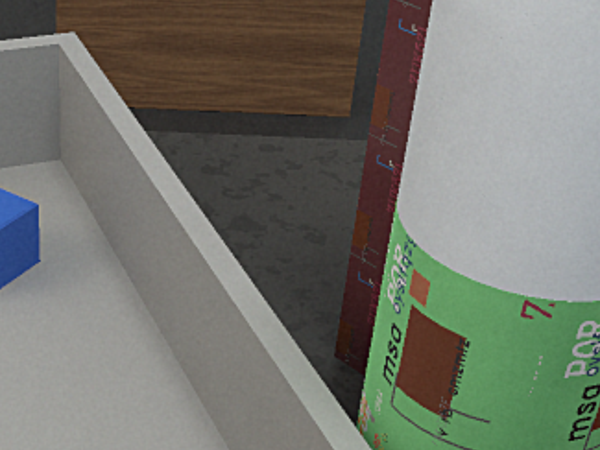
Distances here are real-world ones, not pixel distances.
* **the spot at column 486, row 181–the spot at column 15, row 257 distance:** 0.311 metres
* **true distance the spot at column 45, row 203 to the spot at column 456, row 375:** 0.342 metres
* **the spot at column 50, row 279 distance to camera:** 0.611 metres
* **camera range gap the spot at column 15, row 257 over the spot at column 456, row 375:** 0.210 metres
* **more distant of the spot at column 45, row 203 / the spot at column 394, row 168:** the spot at column 45, row 203
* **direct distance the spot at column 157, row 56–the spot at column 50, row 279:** 1.796 metres
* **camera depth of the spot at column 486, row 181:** 0.357 metres
